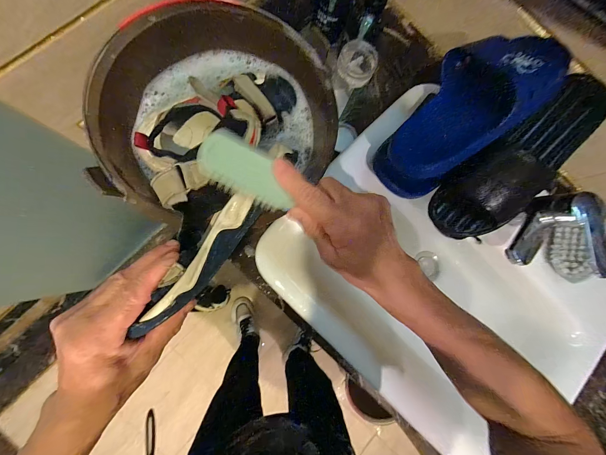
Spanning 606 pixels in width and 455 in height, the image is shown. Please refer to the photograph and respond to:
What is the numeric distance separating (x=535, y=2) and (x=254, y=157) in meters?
0.463

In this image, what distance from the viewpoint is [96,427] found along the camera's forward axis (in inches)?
7.24

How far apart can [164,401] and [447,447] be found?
3.413 ft

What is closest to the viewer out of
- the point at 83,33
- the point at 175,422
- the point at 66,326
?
the point at 66,326

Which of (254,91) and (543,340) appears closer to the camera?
(254,91)

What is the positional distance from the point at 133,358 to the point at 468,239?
516mm

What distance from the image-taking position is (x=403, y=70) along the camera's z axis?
0.500 m

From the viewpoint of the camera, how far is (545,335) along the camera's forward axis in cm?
44.4

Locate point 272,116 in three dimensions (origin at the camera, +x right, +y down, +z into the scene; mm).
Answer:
(-41, -149, 343)

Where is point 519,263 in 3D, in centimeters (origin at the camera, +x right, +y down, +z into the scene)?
(30.3, 5.0, 35.9)

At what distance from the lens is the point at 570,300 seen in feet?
1.421

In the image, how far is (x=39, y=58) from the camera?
0.262 meters

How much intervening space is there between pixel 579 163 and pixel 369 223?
0.516 meters

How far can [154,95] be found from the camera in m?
0.343

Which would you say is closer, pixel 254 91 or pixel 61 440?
pixel 61 440

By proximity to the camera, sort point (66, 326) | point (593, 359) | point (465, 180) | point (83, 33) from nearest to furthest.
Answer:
point (66, 326), point (83, 33), point (465, 180), point (593, 359)

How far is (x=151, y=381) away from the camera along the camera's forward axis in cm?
100.4

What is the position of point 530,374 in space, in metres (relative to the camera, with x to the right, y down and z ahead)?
(0.199, 0.128, 0.224)

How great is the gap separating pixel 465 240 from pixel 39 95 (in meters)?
0.646

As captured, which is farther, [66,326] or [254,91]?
[254,91]

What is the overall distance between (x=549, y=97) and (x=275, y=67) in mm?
356

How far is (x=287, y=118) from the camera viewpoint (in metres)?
0.365

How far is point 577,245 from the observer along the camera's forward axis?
15.46 inches
